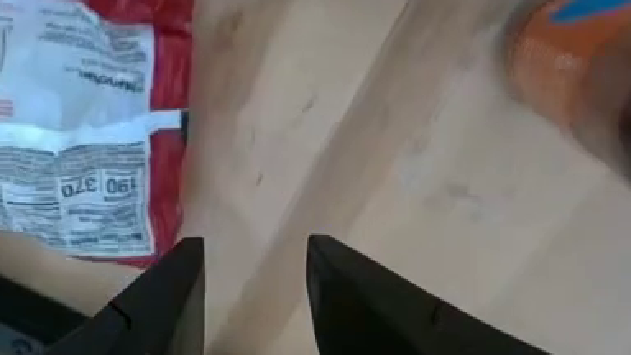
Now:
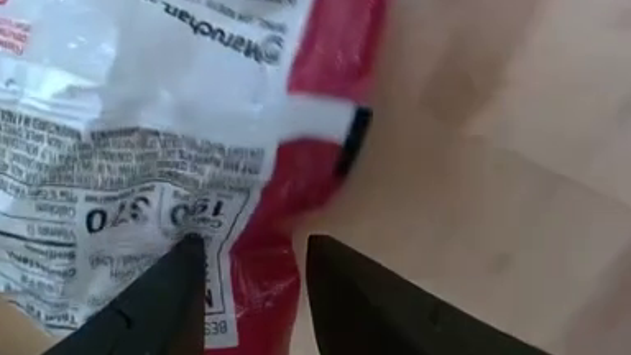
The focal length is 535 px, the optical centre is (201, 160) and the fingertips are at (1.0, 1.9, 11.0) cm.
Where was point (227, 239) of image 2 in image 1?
[140, 192]
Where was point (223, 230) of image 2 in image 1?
[137, 188]
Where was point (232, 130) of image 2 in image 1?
[126, 133]
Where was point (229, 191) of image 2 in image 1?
[134, 166]
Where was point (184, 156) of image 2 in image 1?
[107, 154]
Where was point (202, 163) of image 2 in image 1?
[116, 155]
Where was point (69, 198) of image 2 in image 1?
[52, 182]
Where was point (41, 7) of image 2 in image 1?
[15, 88]
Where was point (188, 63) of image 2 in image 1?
[97, 101]
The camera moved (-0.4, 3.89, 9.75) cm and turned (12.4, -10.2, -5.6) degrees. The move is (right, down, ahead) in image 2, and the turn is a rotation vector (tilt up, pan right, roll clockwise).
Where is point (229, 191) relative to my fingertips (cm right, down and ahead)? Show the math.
Same point in image 1: (134, 166)
Lens distortion: small
Corrected for the turn = (134, 166) rotated by (-12.4, 10.2, 5.6) degrees = (223, 282)
Parallax in y = 282 - 191 = 91 px
Pixels from centre = 282 - 160 = 122 px
Depth = (focal length × move down - pixels from centre × move ahead) / parallax = (535 × 3.89 - 122 × 9.75) / 91 = (2081.15 - 1189.5) / 91 = 891.65 / 91 = 9.8 cm
Right of the camera = (x - centre x) × depth / focal length = (229 - 201) × 9.8 / 535 = 0.5 cm
Down from the camera = (y - centre y) × depth / focal length = (191 - 160) × 9.8 / 535 = 0.6 cm
Offset = (right, down, depth) - fingertips = (0.5, 0.6, 9.8) - (1.0, 1.9, 11.0) = (-0.5, -1.3, -1.2) cm
Between the fingers? maybe
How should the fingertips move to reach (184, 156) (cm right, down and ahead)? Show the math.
Same point in image 1: (107, 154)
Lens distortion: small
Corrected for the turn = (107, 154) rotated by (-12.4, 10.2, 5.6) degrees = (198, 266)
Parallax in y = 266 - 156 = 110 px
Pixels from centre = 266 - 160 = 106 px
Depth = (focal length × move down - pixels from centre × move ahead) / parallax = (535 × 3.89 - 106 × 9.75) / 110 = (2081.15 - 1033.5) / 110 = 1047.65 / 110 = 9.5 cm
Right of the camera = (x - centre x) × depth / focal length = (184 - 201) × 9.5 / 535 = -0.3 cm
Down from the camera = (y - centre y) × depth / focal length = (156 - 160) × 9.5 / 535 = -0.1 cm
Offset = (right, down, depth) - fingertips = (-0.3, -0.1, 9.5) - (1.0, 1.9, 11.0) = (-1.3, -2.0, -1.5) cm
Between the fingers? no
